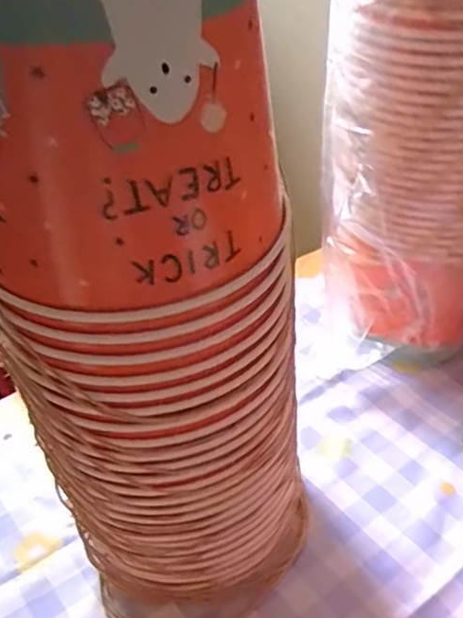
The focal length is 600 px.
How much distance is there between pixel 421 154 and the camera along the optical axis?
0.425 metres

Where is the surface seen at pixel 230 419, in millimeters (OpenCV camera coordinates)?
(0, 61, 325)

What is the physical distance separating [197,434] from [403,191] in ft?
0.808

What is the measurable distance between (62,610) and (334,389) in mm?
296

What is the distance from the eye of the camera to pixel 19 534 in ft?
1.491

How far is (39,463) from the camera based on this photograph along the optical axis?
0.507 m

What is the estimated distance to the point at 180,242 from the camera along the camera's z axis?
10.04 inches

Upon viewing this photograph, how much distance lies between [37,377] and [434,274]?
0.319m

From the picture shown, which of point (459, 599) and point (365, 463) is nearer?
point (459, 599)

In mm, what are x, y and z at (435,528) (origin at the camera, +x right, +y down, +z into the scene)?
(154, 166, 429)

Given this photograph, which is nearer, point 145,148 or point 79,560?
point 145,148

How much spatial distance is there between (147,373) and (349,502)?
248mm

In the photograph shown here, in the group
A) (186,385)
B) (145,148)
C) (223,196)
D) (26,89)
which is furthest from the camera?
(186,385)

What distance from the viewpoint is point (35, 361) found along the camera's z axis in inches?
11.72

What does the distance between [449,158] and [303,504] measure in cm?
27.5

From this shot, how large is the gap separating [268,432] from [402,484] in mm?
176

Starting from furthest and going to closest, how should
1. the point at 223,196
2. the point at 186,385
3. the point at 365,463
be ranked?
the point at 365,463, the point at 186,385, the point at 223,196

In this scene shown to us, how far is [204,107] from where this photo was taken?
0.236m

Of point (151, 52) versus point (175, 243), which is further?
point (175, 243)

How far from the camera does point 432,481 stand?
46.5 cm

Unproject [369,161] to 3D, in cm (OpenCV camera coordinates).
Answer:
(10.2, -10.6, 44.8)

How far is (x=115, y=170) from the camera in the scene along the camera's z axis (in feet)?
0.762

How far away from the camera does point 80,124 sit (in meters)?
0.222
